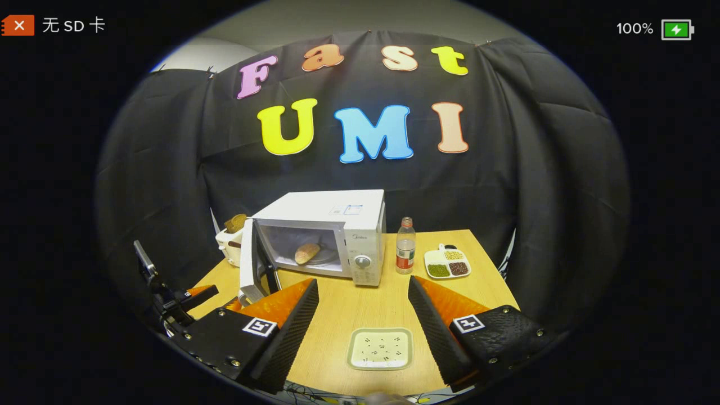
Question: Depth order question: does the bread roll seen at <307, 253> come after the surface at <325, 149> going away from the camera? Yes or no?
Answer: no

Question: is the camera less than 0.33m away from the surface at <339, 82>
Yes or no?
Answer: no

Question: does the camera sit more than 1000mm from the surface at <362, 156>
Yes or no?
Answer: no

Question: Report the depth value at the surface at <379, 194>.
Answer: The depth is 61.9cm.

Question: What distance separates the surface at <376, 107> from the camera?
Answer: I'd say 71.7cm.

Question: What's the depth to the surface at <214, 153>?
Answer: Approximately 75.6cm.

